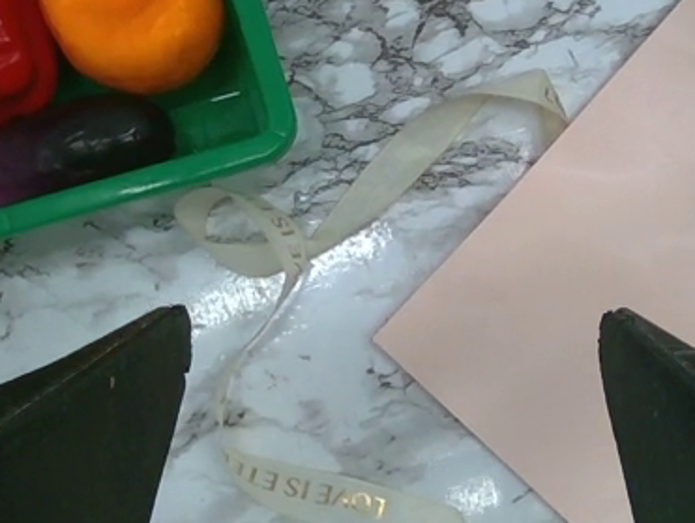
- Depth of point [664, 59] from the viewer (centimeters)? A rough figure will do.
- 37 cm
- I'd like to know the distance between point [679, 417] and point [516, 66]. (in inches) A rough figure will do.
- 12 in
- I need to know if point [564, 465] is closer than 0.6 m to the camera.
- yes
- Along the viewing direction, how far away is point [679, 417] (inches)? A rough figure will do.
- 4 in
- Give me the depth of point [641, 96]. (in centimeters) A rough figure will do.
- 37 cm
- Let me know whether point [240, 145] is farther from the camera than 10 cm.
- yes
